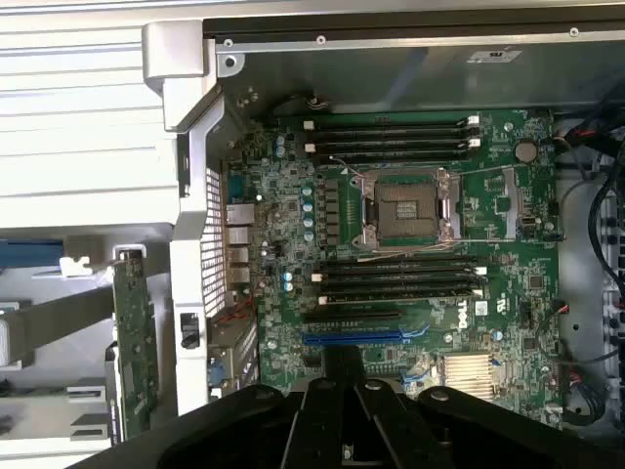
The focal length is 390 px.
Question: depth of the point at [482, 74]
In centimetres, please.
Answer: 27.7

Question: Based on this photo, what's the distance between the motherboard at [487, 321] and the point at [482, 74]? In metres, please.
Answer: 0.216

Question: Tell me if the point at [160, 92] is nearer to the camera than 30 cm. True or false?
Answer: true

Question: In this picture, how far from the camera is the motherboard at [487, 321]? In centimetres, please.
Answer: 35.7

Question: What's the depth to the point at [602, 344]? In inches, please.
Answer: 14.5

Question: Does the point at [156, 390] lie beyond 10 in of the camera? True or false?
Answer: true

